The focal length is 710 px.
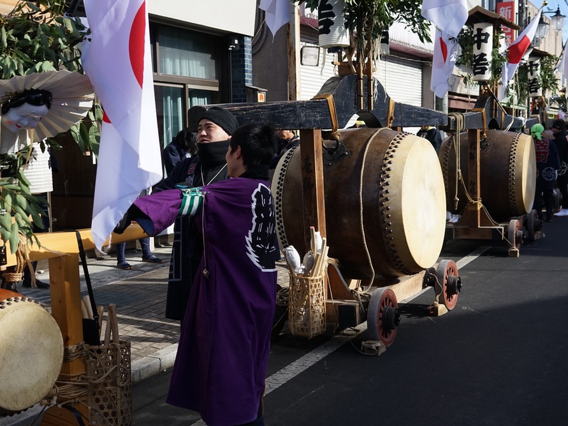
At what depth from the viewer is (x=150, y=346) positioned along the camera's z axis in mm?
5728

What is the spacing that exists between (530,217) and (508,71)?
429cm

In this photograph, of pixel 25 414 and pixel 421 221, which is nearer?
pixel 25 414

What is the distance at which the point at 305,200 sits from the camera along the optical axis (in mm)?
5642

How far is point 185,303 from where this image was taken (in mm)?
3609

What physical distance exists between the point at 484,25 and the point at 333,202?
8860 millimetres

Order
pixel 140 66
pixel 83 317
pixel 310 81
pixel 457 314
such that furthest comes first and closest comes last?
pixel 310 81 → pixel 457 314 → pixel 83 317 → pixel 140 66

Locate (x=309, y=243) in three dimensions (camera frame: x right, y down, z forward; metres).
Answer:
(0.21, 0.24, 5.78)

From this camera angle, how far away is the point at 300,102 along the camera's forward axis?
529 cm

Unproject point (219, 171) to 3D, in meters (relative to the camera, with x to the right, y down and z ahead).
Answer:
(-0.35, -0.22, 3.85)

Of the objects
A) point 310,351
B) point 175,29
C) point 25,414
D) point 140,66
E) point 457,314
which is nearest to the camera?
point 140,66

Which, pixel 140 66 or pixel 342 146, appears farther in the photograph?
pixel 342 146

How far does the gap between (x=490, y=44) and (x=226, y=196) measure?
11.3 metres

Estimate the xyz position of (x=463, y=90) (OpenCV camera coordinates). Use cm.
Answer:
(612, -418, 2442)

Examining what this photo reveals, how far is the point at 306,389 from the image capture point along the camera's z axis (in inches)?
195

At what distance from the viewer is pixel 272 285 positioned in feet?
11.5

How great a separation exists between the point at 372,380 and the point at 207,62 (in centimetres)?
788

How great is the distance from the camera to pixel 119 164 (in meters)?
2.80

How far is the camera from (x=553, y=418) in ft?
14.3

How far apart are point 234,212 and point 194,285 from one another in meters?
0.41

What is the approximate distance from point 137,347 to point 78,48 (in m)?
3.14

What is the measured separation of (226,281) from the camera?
331cm

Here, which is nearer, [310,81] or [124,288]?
[124,288]
